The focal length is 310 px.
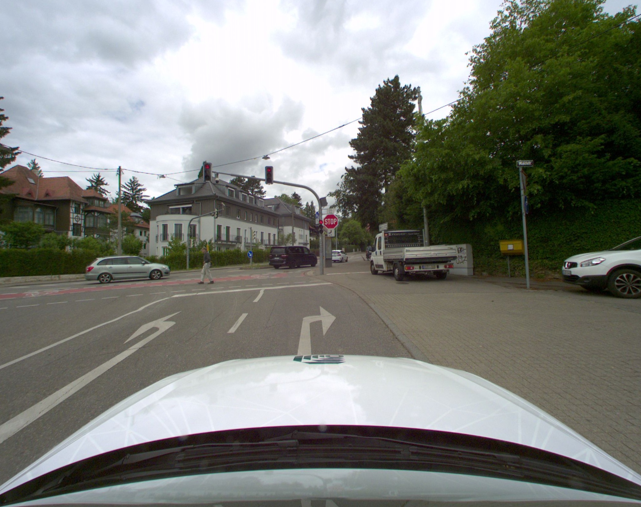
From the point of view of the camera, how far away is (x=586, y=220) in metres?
10.6

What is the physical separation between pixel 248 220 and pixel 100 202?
25.7 meters

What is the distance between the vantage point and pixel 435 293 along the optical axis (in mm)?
8958

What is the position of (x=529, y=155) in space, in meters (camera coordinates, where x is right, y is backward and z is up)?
(7.69, -11.30, 3.56)

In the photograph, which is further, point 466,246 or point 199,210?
point 199,210

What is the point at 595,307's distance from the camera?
6.52m

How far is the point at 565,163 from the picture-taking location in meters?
9.54

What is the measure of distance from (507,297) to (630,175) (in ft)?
21.4

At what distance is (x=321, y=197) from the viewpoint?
17945 mm

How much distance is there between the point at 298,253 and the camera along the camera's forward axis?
84.5 ft

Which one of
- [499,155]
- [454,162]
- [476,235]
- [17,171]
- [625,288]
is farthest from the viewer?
[17,171]

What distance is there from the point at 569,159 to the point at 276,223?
55.5m

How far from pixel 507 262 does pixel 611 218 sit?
356 cm

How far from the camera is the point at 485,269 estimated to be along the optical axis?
1381cm

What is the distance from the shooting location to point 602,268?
758 centimetres

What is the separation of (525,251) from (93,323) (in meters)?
13.9

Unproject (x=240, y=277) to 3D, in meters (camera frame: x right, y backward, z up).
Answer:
(-4.39, -16.79, -1.27)

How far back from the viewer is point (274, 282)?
531 inches

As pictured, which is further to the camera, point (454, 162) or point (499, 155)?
point (454, 162)

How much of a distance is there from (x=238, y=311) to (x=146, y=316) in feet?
6.80

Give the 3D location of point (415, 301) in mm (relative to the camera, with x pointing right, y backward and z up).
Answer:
(2292, -7619, -1150)

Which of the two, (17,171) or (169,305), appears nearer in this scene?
(169,305)

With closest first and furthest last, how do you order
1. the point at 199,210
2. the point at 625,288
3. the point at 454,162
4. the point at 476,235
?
the point at 625,288 → the point at 454,162 → the point at 476,235 → the point at 199,210
